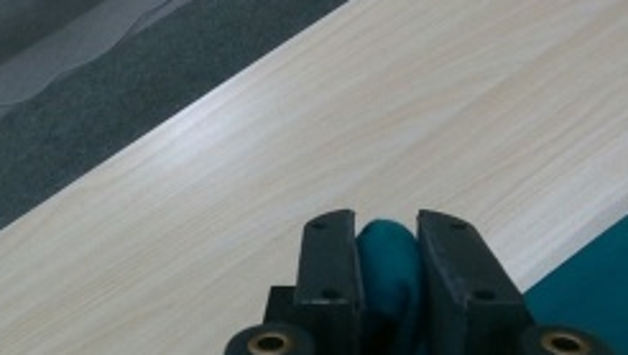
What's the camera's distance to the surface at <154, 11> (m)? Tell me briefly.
Relative to the camera, the surface at <154, 11> sits at a depth of 1.565 metres.
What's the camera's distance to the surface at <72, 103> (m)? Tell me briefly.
Relative to the camera, the surface at <72, 103> sits at a depth of 1.453 metres.
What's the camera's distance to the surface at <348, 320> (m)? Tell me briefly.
Relative to the camera, the surface at <348, 320> sits at a depth of 0.077 metres.
